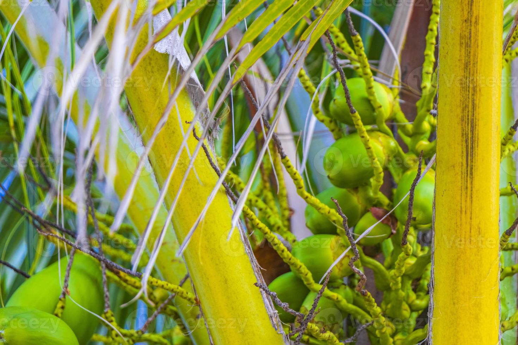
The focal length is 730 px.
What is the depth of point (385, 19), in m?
1.513
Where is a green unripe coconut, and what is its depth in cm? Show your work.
Location: (356, 158)
Endpoints: (327, 173), (393, 140)
Apparent size = sqrt((393 - 327)^2 + (173 - 140)^2) = 74 px
Physical size ≈ 12.0 cm
Distance from the camera = focal length * physical size / apparent size = 730 * 12.0 / 74 = 118.4 cm
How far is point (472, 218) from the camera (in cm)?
87.7
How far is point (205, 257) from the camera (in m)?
1.005
